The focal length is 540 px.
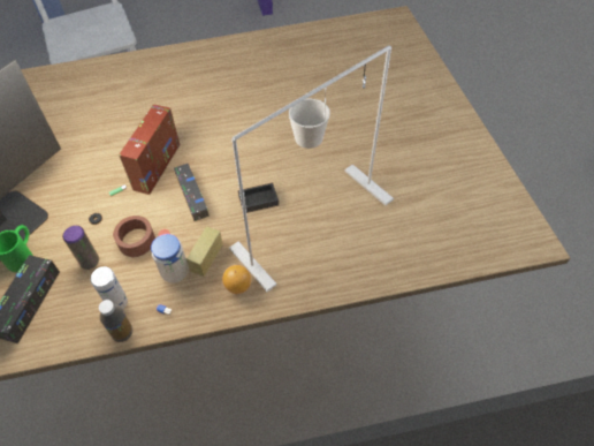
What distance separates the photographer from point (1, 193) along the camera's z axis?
1.37 meters

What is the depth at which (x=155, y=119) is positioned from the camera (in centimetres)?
145.5

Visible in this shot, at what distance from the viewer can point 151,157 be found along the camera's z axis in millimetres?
1449

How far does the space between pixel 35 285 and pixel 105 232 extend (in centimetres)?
23.1

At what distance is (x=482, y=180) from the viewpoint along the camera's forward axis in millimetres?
1525

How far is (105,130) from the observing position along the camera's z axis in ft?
5.41

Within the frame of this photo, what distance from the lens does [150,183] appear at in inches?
58.45

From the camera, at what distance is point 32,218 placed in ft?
4.75

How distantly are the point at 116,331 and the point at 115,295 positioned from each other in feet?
0.27

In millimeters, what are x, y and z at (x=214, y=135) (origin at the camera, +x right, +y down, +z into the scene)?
(-257, -272, 1633)

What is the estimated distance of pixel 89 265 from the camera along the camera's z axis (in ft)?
4.43

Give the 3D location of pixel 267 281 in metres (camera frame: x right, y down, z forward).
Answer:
(-0.075, 0.143, 1.334)
